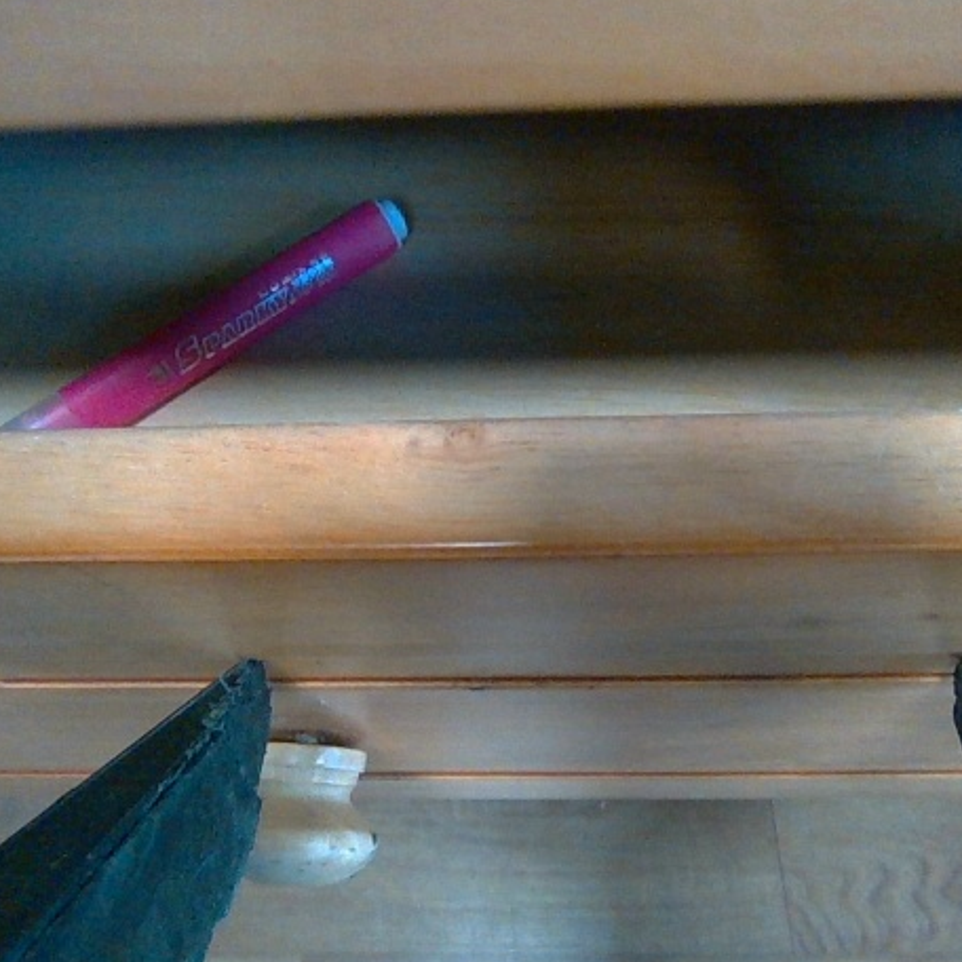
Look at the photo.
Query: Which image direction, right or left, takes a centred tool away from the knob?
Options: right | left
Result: right
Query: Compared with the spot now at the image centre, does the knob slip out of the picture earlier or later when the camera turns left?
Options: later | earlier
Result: later
